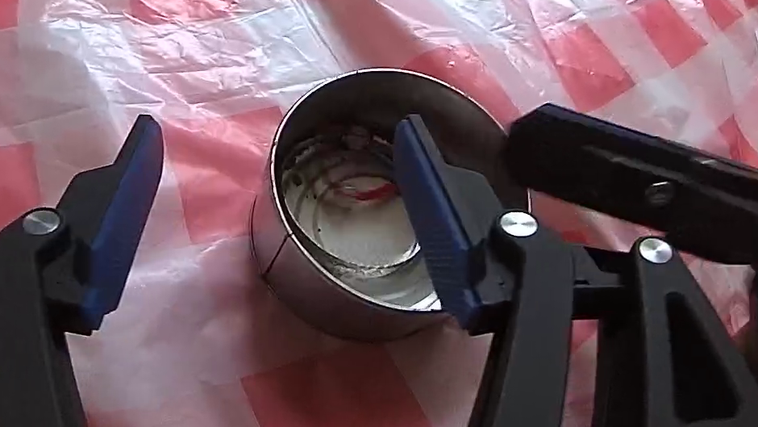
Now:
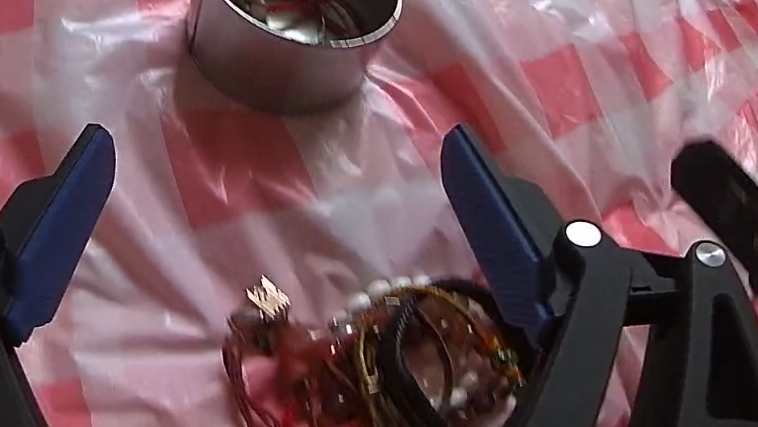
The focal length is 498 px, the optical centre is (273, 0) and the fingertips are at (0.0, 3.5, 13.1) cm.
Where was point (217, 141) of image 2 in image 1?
[314, 396]
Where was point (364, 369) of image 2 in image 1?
out of view
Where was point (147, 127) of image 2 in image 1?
[224, 395]
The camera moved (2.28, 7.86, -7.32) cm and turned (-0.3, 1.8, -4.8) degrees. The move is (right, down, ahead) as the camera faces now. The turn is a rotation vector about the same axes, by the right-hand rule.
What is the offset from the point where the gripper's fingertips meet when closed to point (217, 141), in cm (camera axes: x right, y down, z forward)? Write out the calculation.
Same point in image 1: (314, 396)
Lens distortion: too large to triangulate
Depth ≈ 20.8 cm
Right of the camera ≈ -2.4 cm
Down from the camera ≈ 6.1 cm
Offset = (right, down, depth) − fingertips = (-2.4, 6.1, 20.8) − (0.0, 3.5, 13.1) = (-2.4, 2.6, 7.7) cm
Between the fingers? no
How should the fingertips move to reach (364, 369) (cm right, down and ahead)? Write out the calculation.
Same point in image 1: out of view, so can't triangulate
Depth ≈ 13.7 cm
Right of the camera ≈ 3.2 cm
Down from the camera ≈ 12.9 cm
Offset = (right, down, depth) − fingertips = (3.2, 12.9, 13.7) − (0.0, 3.5, 13.1) = (3.2, 9.4, 0.6) cm
Between the fingers? no
